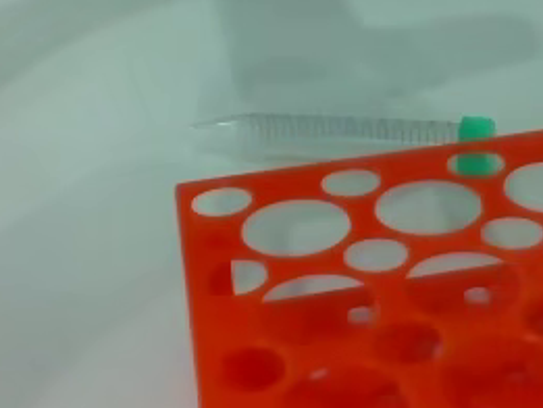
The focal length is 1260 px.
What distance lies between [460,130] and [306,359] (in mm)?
218

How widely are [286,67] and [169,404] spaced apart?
0.716 feet

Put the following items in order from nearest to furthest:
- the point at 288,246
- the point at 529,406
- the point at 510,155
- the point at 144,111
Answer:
the point at 529,406, the point at 510,155, the point at 288,246, the point at 144,111

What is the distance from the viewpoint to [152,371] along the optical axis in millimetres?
396

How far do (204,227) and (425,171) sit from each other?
0.212 ft

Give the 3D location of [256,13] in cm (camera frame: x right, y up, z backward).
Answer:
(-0.7, 9.3, -61.4)

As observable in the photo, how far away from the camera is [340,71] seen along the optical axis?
55.4 centimetres

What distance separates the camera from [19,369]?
0.40 m

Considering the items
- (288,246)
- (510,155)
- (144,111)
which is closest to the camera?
(510,155)

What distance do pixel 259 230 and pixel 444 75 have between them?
143 mm

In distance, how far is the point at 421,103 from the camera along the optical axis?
1.724ft

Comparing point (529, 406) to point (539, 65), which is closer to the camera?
point (529, 406)

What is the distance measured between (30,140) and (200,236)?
8.07 inches

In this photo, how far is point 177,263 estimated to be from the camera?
0.44 metres

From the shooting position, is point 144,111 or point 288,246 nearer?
point 288,246

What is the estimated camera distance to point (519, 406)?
28.6cm

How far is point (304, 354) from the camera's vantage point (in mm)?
297

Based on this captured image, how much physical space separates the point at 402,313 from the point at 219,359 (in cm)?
4.7

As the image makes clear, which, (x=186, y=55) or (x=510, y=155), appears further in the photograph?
(x=186, y=55)

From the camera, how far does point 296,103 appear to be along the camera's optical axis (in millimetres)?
533

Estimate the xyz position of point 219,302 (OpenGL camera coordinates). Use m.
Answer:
(-0.013, -0.024, -0.313)

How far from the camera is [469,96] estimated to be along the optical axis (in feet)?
1.73

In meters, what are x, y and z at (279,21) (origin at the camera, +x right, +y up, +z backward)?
(0.004, 0.088, -0.603)
